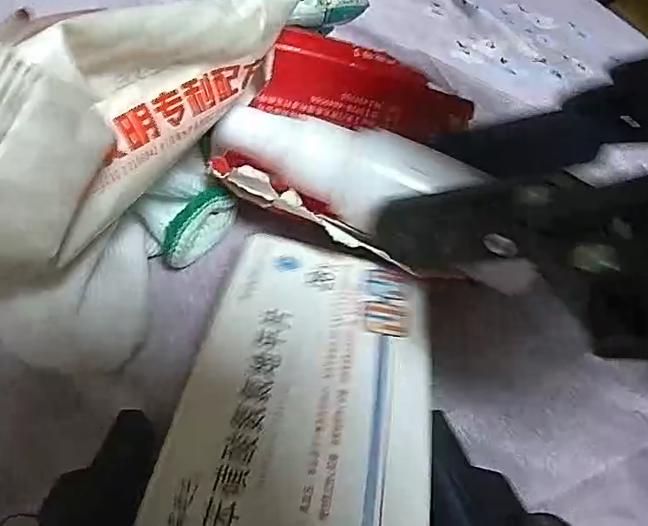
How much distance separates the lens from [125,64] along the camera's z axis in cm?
10.2

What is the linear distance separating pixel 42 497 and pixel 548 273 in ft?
0.39

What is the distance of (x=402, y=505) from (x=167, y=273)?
0.314ft

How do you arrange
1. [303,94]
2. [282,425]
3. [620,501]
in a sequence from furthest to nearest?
[303,94] > [620,501] > [282,425]

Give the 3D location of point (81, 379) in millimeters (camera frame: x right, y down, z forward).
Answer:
(-62, 30, 128)

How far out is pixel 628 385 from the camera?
0.15m

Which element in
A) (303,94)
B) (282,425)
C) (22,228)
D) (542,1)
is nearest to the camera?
(22,228)

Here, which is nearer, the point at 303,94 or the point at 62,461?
the point at 62,461

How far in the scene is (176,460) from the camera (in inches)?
3.69

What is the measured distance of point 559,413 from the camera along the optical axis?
0.465 feet

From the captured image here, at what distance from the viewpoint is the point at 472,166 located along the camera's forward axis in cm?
15.5

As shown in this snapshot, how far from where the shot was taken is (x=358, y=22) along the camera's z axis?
0.28m

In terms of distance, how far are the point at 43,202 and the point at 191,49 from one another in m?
0.05

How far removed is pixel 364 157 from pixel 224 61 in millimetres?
44

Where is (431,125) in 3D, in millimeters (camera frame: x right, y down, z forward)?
(36, -46, 175)

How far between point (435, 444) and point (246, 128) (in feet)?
0.32

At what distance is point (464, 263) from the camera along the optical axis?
126 mm

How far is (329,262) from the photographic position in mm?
148

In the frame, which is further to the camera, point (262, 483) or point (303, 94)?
point (303, 94)

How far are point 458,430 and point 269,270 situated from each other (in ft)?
0.21

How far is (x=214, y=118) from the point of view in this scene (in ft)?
0.45

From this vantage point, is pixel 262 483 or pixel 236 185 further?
pixel 236 185

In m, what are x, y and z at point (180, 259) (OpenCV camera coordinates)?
(-0.041, -0.001, 0.152)
